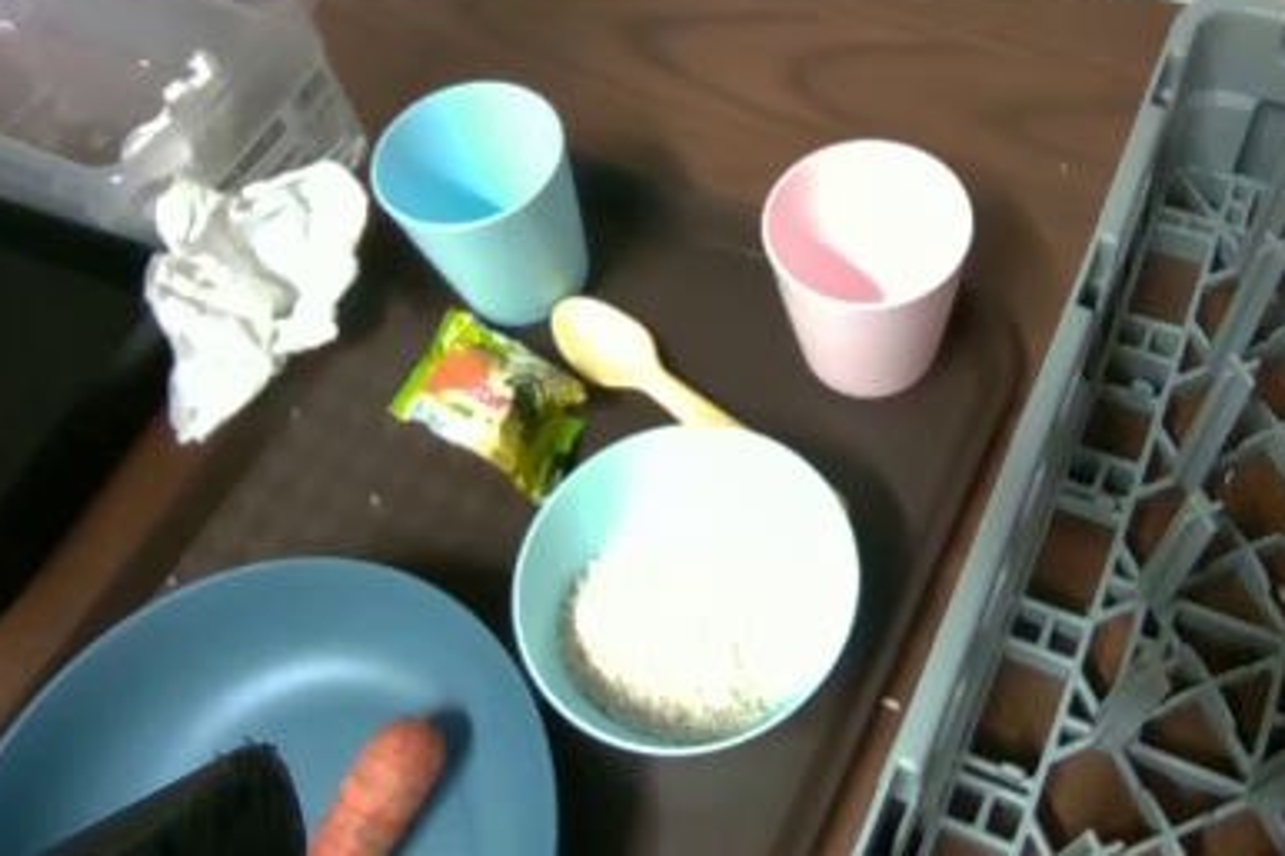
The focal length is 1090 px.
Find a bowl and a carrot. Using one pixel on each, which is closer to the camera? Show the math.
Bowl: pixel (697, 504), depth ≈ 41.5 cm
Carrot: pixel (401, 761), depth ≈ 37.0 cm
Depths: 37.0 < 41.5
Answer: carrot
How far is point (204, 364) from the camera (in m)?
0.456
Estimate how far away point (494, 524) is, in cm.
44.0
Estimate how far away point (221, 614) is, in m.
0.390
